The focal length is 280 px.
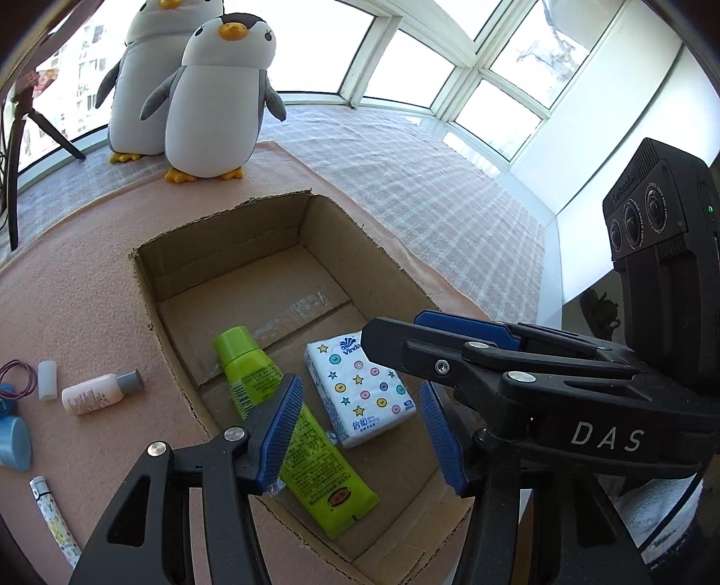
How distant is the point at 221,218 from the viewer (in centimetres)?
17.9

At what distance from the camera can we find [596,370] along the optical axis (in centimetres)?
6.2

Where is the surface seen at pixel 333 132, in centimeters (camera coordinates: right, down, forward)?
(-6.0, -36.4, 49.4)

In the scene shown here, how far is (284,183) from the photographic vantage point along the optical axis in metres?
0.33

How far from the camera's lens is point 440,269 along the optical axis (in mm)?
355

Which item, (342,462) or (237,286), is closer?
(342,462)

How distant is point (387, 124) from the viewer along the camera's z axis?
67.7cm

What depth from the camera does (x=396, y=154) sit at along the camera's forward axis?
1.786 ft

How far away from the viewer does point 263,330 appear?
0.679 feet

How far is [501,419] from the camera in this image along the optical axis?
0.05 meters

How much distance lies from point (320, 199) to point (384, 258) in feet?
0.26

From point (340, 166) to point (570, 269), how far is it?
25.35 inches

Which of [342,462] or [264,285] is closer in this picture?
[342,462]

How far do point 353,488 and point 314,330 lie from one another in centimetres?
12.7

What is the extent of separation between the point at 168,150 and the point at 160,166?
63 millimetres

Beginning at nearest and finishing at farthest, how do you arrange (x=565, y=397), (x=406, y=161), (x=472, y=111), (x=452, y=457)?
(x=565, y=397) → (x=452, y=457) → (x=406, y=161) → (x=472, y=111)

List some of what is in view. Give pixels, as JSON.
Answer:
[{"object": "small bottle", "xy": [101, 390]}]

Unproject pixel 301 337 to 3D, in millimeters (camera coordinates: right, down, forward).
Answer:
(-48, 24, 218)
